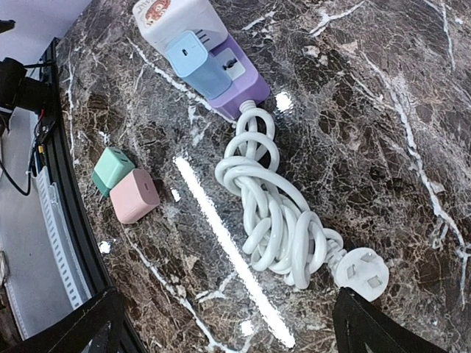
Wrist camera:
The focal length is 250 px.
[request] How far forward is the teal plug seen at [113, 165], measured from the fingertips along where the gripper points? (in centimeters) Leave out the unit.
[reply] 16.9
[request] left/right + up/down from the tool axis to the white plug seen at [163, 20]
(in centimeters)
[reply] left 4.9 / up 12.4
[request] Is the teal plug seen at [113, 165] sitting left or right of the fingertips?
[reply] left
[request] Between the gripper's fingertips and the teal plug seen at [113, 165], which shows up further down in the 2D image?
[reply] the gripper's fingertips
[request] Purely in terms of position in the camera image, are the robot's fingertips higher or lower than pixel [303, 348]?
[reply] higher
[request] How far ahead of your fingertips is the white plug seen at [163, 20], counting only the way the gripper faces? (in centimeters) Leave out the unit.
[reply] 12.8
